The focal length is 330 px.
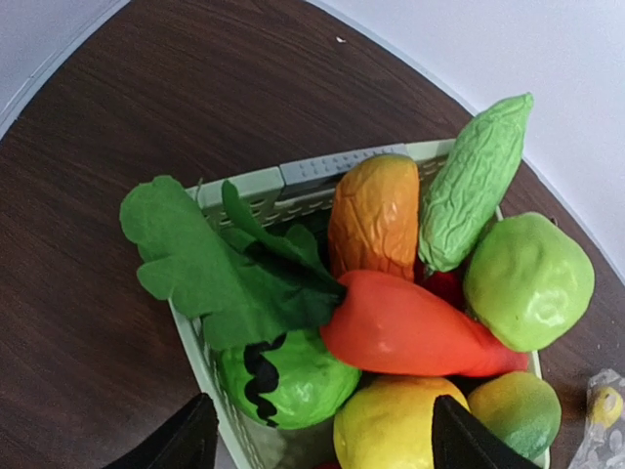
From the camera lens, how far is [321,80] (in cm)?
27.3

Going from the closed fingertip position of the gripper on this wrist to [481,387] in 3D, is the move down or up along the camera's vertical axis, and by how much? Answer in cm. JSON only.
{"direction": "down", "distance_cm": 3.1}

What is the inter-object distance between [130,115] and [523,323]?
11.28 inches

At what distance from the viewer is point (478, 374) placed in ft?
0.522

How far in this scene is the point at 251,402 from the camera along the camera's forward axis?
141 mm

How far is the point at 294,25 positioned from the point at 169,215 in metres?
0.270

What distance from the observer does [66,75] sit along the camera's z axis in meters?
0.190

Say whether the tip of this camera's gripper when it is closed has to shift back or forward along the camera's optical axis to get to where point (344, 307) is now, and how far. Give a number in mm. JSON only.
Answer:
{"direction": "forward", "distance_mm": 32}

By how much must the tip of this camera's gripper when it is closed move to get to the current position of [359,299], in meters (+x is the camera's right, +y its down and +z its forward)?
(0.014, -0.032, 0.031)

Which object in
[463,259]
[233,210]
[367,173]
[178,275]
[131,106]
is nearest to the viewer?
[178,275]

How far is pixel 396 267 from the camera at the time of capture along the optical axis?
0.158 meters

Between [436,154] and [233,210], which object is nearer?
[233,210]

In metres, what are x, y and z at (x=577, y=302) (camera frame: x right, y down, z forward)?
(0.128, 0.029, 0.128)

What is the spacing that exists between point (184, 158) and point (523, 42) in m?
0.352

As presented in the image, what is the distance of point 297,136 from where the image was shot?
25.3 cm

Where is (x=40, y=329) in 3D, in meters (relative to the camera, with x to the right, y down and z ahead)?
(-0.189, 0.058, 0.160)

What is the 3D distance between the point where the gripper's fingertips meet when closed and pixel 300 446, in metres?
0.146

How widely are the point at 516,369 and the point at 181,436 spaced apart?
19.2 cm

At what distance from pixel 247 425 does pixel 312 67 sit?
29.7 cm

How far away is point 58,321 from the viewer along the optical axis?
0.166 metres

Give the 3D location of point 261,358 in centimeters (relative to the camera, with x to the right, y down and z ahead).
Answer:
(-2.6, 5.0, 13.7)

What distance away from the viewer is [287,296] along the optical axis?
119 millimetres

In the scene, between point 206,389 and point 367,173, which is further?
point 367,173

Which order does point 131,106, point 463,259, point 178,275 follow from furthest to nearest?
1. point 131,106
2. point 463,259
3. point 178,275

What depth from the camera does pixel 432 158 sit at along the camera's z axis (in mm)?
191

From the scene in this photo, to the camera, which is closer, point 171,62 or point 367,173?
point 367,173

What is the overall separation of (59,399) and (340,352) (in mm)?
196
